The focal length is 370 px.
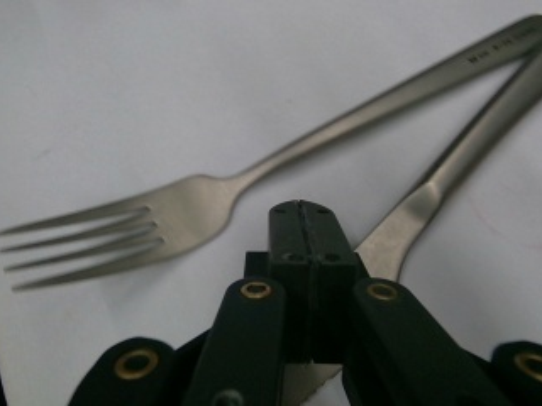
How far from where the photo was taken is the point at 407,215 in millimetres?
116

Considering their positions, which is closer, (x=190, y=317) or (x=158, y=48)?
(x=190, y=317)

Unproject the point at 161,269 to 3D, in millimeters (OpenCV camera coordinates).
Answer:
(-34, 21, 112)

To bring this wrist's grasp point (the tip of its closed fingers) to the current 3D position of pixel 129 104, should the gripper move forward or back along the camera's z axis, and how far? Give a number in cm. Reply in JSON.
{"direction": "forward", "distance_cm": 2.1}

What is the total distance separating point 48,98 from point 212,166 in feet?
0.233

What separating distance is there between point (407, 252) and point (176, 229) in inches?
2.79

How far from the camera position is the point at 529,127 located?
124 millimetres

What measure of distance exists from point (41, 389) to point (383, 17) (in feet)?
0.558

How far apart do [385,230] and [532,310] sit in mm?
45

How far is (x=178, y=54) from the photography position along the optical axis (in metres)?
0.140

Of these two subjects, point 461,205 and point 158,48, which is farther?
point 158,48

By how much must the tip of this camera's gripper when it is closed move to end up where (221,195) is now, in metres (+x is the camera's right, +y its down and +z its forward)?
(-0.022, -0.009, 0.007)

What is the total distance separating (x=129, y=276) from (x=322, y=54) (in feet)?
0.339

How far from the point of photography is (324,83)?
0.133 m

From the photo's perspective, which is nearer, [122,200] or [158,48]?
[122,200]

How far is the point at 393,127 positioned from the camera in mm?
126

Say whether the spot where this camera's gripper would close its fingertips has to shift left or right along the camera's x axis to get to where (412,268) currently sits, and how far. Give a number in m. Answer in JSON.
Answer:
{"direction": "right", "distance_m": 0.036}

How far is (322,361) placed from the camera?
0.075m

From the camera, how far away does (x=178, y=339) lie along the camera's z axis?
106 mm

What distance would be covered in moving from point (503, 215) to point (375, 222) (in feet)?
0.129

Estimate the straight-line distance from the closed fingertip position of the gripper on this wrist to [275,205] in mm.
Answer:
9

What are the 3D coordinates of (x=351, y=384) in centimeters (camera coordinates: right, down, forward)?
(1.6, 3.5, 7.2)

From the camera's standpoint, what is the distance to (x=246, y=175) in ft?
0.398

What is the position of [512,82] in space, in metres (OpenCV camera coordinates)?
(0.082, -0.041, 0.127)

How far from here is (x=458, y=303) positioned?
0.107m
